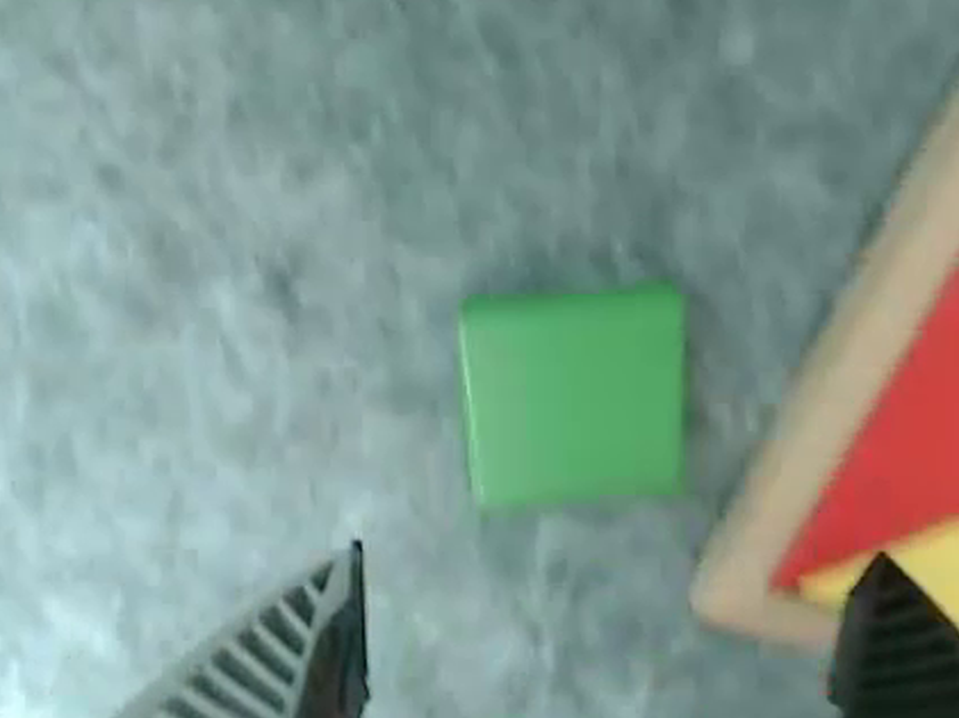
How wide does the green square at 575,393 measure, in centimeters? Digits only.
Answer: 3.4
camera to the wooden tray at 896,258 distance pls
Report lengths in centimeters. Digits only.
Answer: 14.9
